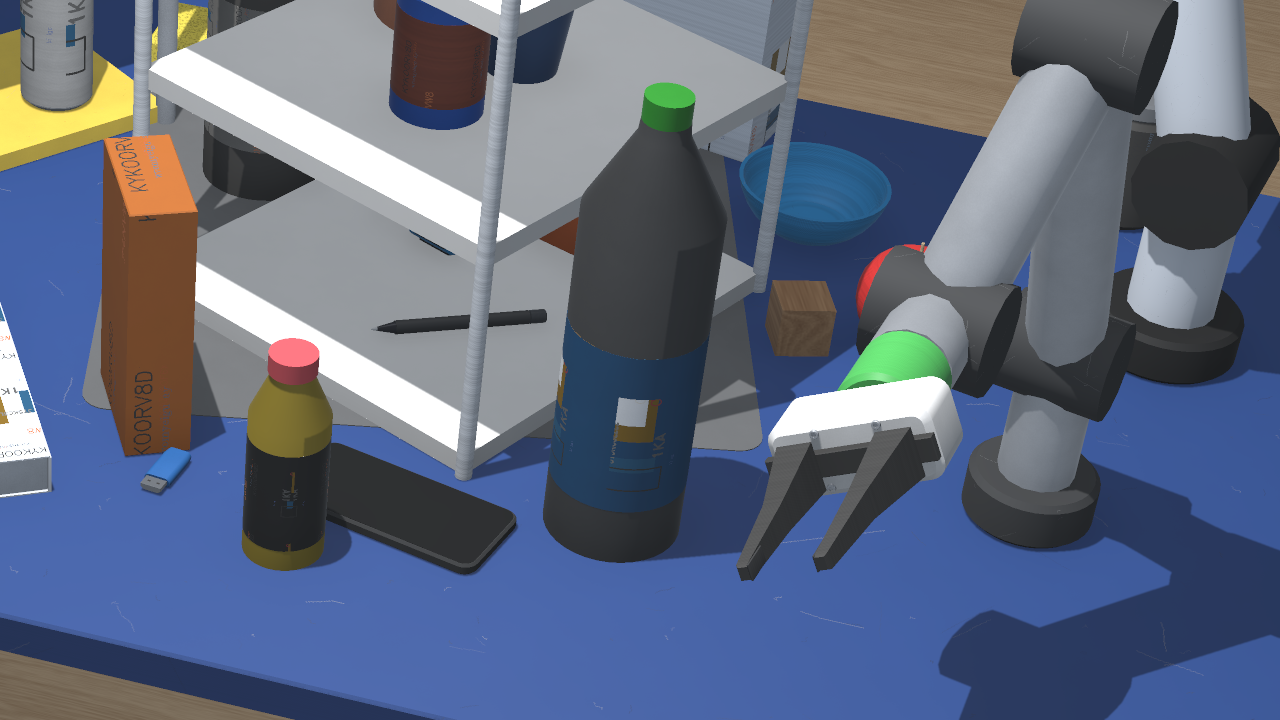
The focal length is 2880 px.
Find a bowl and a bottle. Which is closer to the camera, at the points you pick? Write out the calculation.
Bowl: pixel (818, 192), depth ≈ 219.0 cm
Bottle: pixel (287, 461), depth ≈ 171.2 cm
Compare the depths: 171.2 < 219.0
Closer to the camera: bottle
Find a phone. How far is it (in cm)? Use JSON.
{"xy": [413, 511], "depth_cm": 181.0}
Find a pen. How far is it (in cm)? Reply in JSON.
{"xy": [462, 322], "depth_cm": 196.4}
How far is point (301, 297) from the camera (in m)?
1.980
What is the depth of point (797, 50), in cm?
196.9
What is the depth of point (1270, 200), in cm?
228.1
